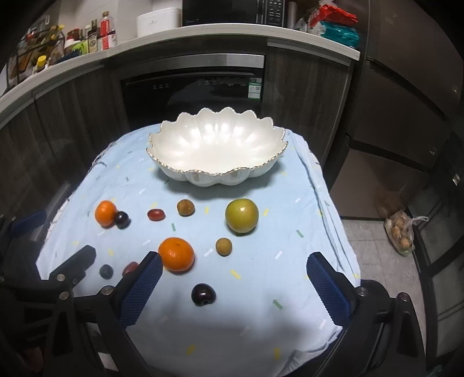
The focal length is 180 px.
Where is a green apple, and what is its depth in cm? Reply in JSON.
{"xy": [242, 215], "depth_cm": 23.4}
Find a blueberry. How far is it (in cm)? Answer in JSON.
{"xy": [106, 271], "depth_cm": 18.9}
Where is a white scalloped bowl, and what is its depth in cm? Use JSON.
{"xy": [217, 145], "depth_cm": 41.8}
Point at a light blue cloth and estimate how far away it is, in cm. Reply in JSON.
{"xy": [278, 232], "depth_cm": 25.9}
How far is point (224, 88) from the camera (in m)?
0.559
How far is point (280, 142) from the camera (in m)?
0.339
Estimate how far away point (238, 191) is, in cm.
31.8
